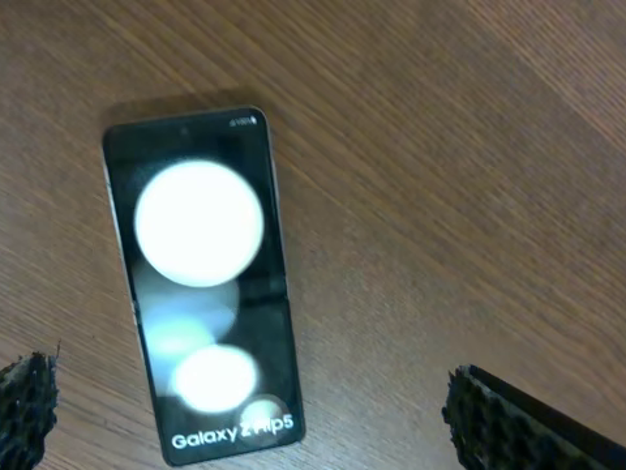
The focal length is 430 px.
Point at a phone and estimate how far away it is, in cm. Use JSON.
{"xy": [202, 282], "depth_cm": 19.3}
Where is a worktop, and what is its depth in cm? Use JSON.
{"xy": [496, 156], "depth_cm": 20.8}
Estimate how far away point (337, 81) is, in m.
0.194
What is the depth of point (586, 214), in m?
0.218
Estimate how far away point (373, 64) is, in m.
0.195
